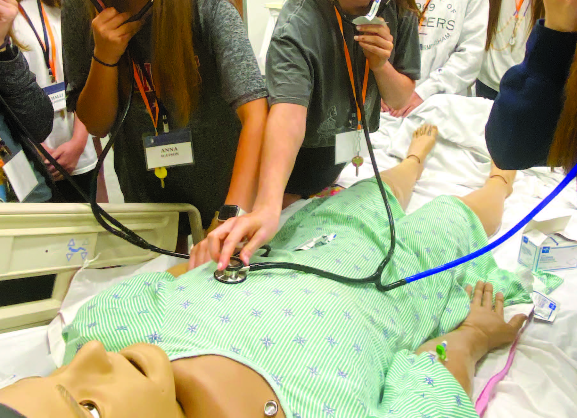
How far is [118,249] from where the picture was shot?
153 cm

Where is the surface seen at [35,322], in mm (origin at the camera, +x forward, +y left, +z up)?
(1425, 658, -292)

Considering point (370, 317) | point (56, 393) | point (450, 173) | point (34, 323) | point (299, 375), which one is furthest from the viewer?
point (450, 173)

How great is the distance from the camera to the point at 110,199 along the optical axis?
3.52m

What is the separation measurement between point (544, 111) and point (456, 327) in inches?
24.3

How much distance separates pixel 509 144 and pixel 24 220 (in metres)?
1.10

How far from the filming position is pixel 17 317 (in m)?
1.38

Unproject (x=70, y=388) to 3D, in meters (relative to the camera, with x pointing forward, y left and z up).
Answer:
(0.75, 0.30, -0.24)

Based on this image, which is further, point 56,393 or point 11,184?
point 11,184

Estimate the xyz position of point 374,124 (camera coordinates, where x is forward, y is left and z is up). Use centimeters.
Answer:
(176, -28, 28)

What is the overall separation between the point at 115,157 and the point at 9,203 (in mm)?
484

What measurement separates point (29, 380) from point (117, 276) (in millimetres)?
811

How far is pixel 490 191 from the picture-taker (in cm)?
195

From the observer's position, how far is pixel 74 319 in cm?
110

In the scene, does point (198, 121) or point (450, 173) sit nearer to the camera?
point (198, 121)

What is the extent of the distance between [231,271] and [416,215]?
0.71 m

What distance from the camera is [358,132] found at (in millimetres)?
1684

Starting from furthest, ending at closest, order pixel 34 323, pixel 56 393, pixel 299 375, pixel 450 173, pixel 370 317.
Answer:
pixel 450 173 → pixel 34 323 → pixel 370 317 → pixel 299 375 → pixel 56 393

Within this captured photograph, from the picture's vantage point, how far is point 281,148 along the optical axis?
133cm

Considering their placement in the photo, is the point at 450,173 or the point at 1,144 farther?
the point at 450,173

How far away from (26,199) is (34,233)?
152 mm

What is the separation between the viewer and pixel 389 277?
137 cm

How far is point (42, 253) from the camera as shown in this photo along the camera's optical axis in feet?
4.47
